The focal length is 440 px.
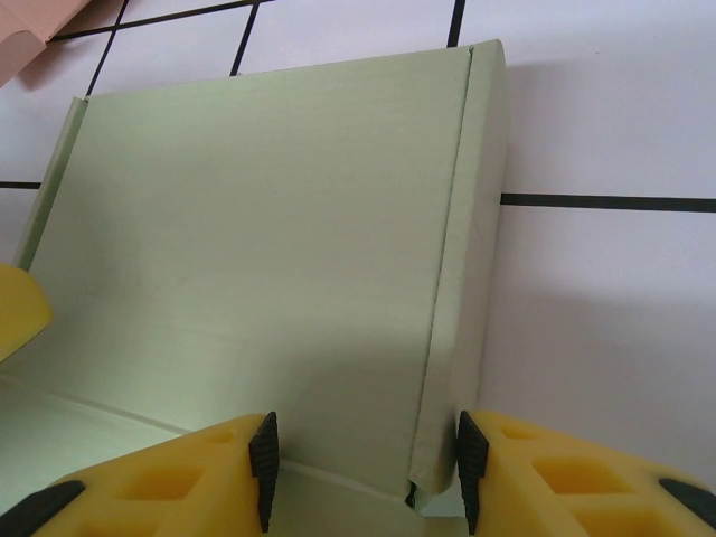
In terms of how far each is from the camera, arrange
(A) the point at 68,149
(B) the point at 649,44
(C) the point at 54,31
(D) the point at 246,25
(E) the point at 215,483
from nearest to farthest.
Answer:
(E) the point at 215,483
(B) the point at 649,44
(A) the point at 68,149
(D) the point at 246,25
(C) the point at 54,31

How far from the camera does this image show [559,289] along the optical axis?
0.121 m

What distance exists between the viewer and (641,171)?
123 millimetres

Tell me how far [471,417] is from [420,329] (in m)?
0.020

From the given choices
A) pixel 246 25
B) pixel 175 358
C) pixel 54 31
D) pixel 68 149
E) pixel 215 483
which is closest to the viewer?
pixel 215 483

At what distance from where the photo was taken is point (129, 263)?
0.128 metres

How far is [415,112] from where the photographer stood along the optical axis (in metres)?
0.106

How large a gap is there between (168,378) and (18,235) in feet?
0.578

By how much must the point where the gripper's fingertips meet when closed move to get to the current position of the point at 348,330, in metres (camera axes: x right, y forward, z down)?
(-0.004, 0.004, -0.022)

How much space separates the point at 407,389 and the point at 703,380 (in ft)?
0.239

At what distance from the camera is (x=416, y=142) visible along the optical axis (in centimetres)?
10.4

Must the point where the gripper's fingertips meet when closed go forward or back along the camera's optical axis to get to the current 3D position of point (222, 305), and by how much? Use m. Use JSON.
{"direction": "forward", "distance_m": 0.018}

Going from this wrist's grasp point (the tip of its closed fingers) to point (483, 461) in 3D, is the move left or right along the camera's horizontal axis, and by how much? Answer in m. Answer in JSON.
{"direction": "right", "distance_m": 0.020}

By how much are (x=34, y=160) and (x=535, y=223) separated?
26.0cm

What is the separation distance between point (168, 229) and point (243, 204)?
26 mm

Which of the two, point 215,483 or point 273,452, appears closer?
point 215,483

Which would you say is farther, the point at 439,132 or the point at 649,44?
the point at 649,44

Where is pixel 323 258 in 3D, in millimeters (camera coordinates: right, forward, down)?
(-8, 104, -3)

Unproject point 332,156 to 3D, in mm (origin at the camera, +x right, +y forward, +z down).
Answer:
(-6, 111, -29)

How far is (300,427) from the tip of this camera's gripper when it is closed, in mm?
15

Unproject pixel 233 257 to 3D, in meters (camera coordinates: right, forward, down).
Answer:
(-0.032, 0.114, -0.004)

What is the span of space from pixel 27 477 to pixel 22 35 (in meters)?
0.240

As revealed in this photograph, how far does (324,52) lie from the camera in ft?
0.599

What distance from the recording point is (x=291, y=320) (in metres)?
0.103

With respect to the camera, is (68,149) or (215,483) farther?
(68,149)

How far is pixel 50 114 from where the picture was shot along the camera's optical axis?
0.816 feet

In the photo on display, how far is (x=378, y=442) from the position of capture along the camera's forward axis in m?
0.088
